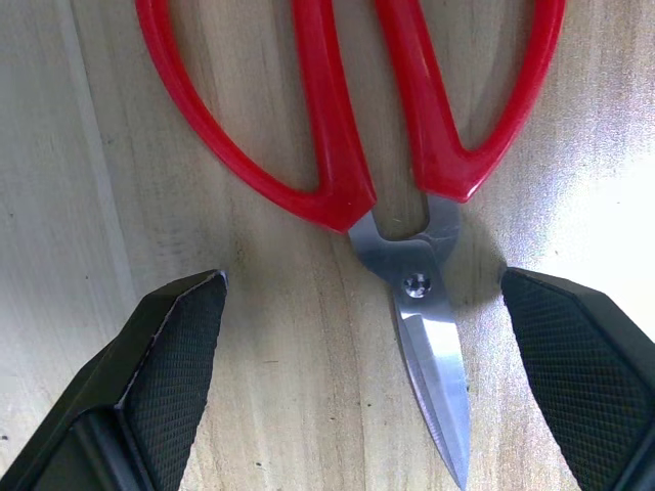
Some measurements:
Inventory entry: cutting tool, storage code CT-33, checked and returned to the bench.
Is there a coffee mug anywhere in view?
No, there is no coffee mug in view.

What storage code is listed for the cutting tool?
The storage code listed is CT-33.

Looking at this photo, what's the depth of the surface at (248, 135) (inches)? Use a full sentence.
The range from the camera to the surface at (248, 135) is 3.8 in.

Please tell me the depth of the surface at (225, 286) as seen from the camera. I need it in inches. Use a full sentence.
The distance from the camera to the surface at (225, 286) is 4.0 in.

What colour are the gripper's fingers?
The gripper's fingers are black.

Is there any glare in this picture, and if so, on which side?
Yes, on the right side.

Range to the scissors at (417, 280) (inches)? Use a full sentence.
The z-distance from the camera to the scissors at (417, 280) is 4.0 in.

